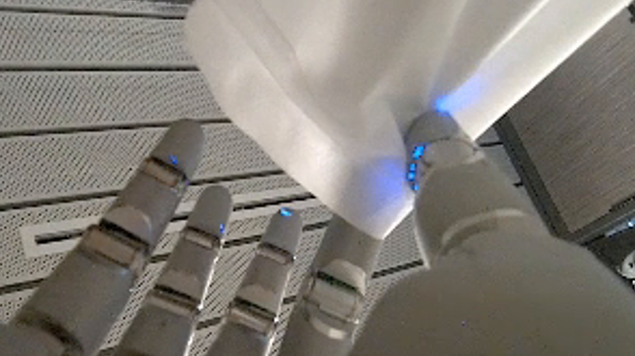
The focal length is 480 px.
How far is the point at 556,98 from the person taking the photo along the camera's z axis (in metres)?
1.98

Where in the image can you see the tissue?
(454, 1)

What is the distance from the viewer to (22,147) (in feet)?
4.19

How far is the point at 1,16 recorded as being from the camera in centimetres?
145.7

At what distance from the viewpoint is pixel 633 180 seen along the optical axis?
1.80 metres

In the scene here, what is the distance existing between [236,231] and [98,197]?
1.283ft

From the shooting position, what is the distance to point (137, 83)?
155.0 cm

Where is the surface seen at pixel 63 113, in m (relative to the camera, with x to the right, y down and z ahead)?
(-0.721, -0.163, 1.384)

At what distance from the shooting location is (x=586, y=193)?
76.02 inches

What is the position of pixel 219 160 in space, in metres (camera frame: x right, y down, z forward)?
(-0.311, -0.042, 1.533)

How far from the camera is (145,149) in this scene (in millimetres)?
1440

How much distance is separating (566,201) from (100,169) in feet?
5.64

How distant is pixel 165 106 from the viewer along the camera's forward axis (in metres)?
1.55
